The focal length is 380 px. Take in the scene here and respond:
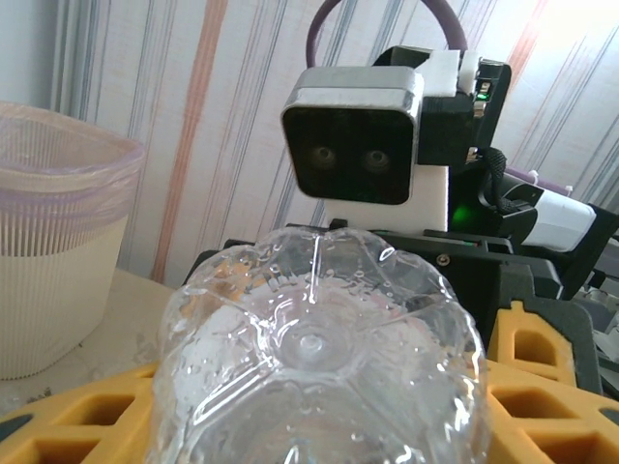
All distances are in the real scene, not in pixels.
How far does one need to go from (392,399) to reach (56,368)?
2.040 ft

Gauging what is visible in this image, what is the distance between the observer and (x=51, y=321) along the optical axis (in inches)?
19.39

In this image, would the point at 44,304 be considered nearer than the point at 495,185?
No

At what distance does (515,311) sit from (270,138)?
2.163ft

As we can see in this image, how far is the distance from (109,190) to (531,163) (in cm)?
69.5

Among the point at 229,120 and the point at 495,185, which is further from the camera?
the point at 229,120

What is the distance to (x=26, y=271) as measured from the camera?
0.430 m

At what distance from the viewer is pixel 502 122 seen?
668 millimetres

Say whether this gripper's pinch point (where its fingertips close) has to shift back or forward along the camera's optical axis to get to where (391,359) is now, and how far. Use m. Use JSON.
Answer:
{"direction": "back", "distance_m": 0.035}

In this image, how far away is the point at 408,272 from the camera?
6.8cm

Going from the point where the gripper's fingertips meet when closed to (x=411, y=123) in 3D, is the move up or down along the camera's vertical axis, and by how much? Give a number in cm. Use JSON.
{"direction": "up", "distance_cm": 6.5}

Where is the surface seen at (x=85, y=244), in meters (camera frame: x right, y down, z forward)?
(-0.279, 0.018, 0.474)

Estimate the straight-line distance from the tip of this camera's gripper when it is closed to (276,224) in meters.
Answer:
0.692

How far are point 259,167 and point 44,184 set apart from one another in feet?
1.353

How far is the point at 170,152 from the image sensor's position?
0.763 meters

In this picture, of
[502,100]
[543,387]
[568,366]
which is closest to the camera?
[543,387]

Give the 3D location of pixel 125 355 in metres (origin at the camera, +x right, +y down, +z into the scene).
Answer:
(-0.283, 0.198, 0.588)

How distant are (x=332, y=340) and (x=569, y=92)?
30.53 inches

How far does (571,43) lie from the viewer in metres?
0.616

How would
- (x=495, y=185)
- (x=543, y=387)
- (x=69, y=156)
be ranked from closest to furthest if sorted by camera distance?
(x=543, y=387) < (x=495, y=185) < (x=69, y=156)

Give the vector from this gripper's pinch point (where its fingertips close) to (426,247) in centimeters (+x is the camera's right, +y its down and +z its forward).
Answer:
(4.5, -2.7, 4.9)

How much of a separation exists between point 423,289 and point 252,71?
2.323ft

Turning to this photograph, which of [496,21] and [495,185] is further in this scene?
[496,21]

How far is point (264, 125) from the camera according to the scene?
72.3 cm

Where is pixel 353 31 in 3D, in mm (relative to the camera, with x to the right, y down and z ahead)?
(84, -346, 654)

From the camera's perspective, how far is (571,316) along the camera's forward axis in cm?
11.3

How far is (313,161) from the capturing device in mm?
131
